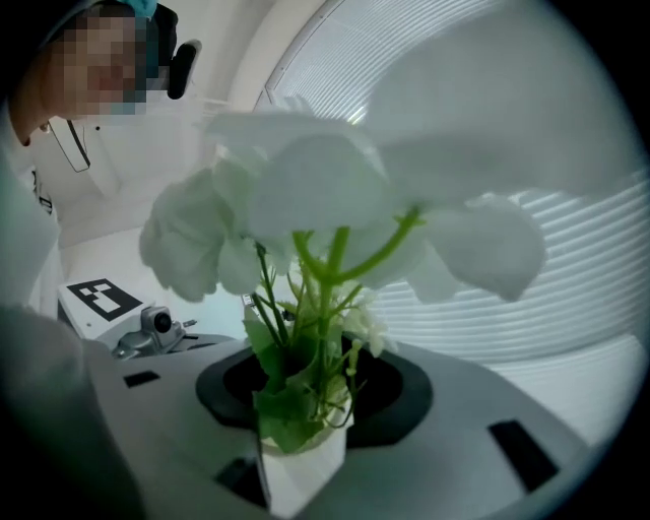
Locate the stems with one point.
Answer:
(324, 303)

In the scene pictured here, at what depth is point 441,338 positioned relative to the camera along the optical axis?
0.323 metres

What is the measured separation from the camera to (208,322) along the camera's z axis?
1.880 metres

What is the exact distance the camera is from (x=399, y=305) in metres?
0.409

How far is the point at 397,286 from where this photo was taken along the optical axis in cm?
40.7

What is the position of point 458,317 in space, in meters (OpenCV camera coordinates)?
(0.330, 0.146, 0.290)

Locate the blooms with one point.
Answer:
[334,194]

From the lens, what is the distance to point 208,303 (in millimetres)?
1952

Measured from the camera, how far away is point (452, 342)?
0.985 feet

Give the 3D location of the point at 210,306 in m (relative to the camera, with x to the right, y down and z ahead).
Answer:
(-1.701, 0.735, 1.960)

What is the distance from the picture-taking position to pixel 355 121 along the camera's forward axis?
36.7 cm

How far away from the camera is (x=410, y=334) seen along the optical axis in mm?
390
